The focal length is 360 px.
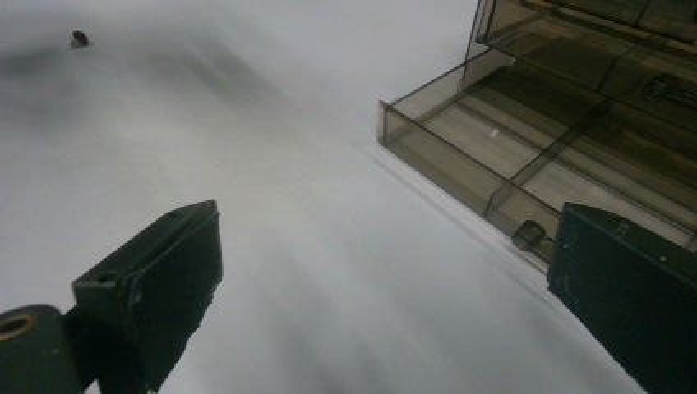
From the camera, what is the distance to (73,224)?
183 mm

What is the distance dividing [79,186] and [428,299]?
20.0 centimetres

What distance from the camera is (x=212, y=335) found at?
0.469 feet

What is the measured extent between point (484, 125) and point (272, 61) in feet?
0.57

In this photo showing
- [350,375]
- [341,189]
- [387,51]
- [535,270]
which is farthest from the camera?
[387,51]

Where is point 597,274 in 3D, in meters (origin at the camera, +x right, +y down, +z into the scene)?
(0.052, 0.016, 0.074)

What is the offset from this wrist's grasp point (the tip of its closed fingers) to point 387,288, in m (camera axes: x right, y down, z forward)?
(0.008, 0.033, 0.042)

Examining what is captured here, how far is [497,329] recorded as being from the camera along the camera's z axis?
14.1cm

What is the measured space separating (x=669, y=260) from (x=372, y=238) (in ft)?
0.39

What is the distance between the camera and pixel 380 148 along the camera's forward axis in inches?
8.50

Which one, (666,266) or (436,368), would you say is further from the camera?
(436,368)

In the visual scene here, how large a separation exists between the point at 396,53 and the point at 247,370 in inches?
10.06

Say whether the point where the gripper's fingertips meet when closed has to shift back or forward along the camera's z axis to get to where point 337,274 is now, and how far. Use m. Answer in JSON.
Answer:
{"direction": "forward", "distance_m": 0.047}

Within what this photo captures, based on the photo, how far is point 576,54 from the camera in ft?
0.61

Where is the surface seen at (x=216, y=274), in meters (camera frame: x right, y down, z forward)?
(-0.029, 0.018, 0.080)

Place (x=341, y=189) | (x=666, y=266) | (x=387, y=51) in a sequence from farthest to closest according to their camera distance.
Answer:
(x=387, y=51) → (x=341, y=189) → (x=666, y=266)

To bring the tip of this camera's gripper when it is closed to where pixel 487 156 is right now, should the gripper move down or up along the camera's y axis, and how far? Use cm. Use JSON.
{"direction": "up", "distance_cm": 3.0}

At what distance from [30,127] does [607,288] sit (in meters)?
0.33

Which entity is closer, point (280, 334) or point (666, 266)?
point (666, 266)

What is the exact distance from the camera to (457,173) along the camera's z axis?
177 millimetres

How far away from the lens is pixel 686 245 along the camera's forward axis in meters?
0.16

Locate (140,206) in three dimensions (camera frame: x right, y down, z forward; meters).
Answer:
(-0.111, 0.005, 0.190)

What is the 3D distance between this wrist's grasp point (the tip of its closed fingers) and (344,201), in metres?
0.08

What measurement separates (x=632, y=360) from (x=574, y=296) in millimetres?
16

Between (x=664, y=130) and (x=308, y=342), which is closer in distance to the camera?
(x=308, y=342)

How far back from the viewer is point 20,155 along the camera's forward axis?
8.77 inches

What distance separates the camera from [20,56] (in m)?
0.31
